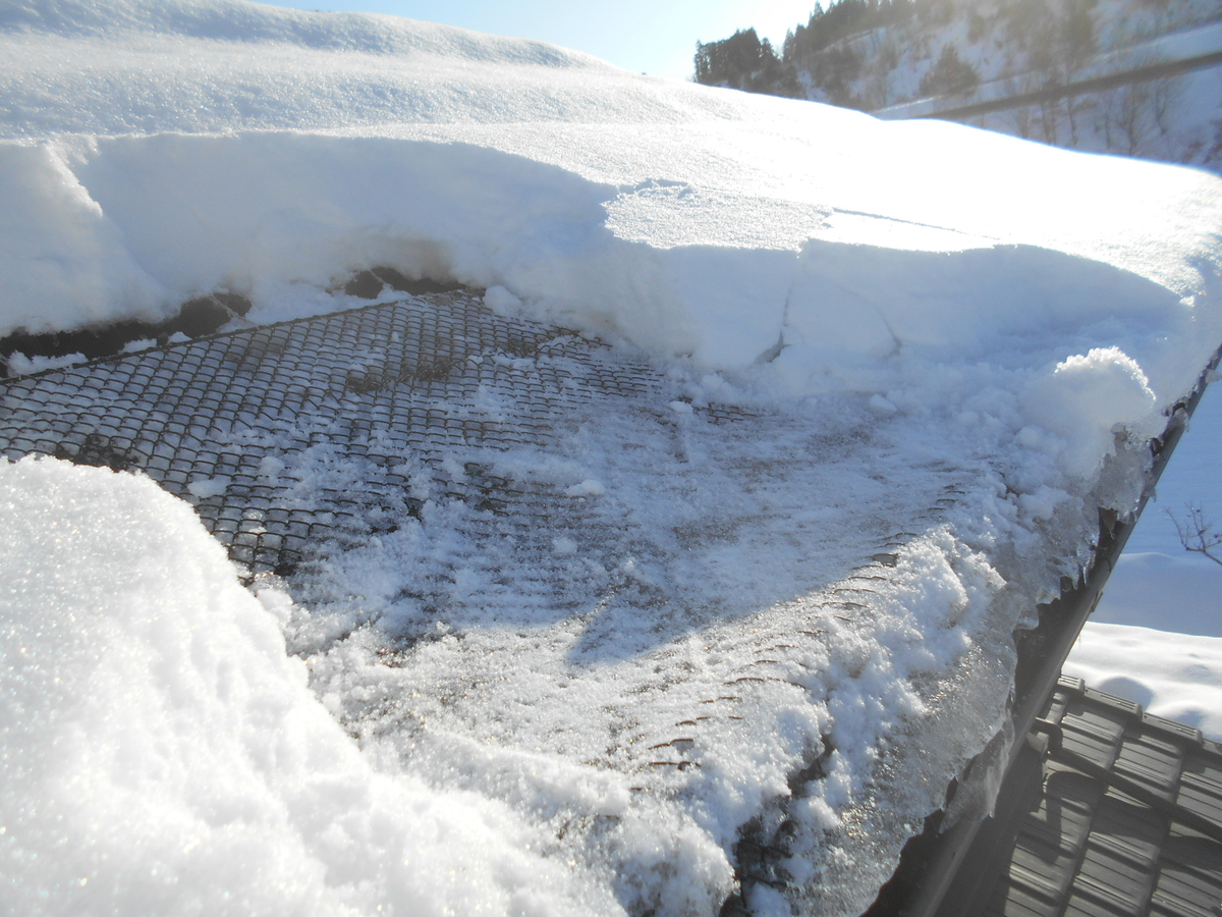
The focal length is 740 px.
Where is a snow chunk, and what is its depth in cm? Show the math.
Pixel: (1093, 405)
Endpoints: (1029, 436), (1148, 380)
Size in pixels = sqrt((1148 - 1029)**2 + (436 - 380)**2) = 132 px
True size ~ 35.0 cm
Depth = focal length * true size / size in pixels = 740 * 35.0 / 132 = 196.2 cm
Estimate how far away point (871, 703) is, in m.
1.339
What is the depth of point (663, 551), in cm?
180.3
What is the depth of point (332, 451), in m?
1.927
